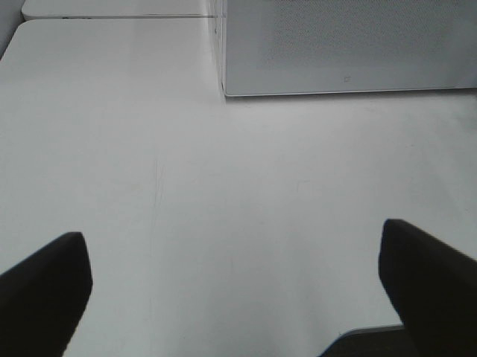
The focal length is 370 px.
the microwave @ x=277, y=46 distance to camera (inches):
19
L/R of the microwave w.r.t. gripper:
right
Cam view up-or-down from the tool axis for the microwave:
up
